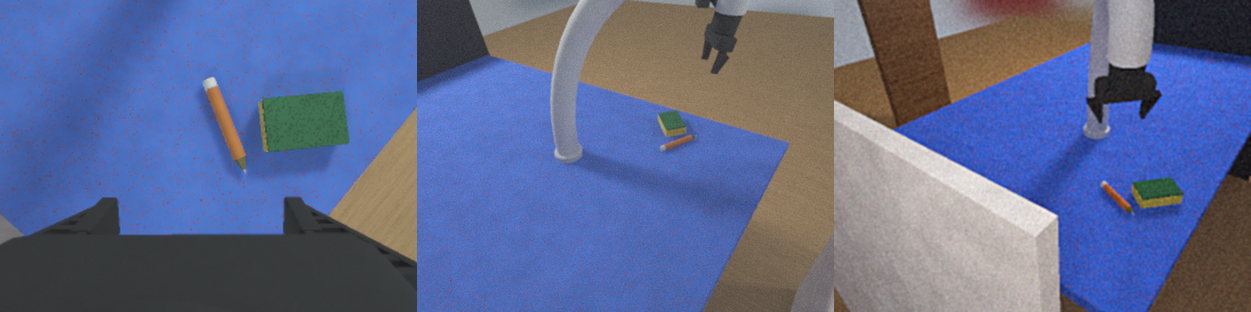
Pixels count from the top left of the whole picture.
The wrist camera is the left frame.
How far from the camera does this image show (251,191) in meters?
0.416

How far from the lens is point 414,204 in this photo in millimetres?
1157

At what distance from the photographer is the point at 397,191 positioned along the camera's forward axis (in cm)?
115.5

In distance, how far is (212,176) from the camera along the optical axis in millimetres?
415

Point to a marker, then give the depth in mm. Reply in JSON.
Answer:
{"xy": [225, 122], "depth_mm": 394}

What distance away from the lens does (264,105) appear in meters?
0.378

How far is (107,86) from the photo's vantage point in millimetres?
411

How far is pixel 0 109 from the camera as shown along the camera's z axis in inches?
16.22

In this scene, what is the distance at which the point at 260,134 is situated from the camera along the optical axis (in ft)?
1.356

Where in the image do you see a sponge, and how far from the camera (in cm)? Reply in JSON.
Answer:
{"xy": [303, 122], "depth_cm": 37.9}
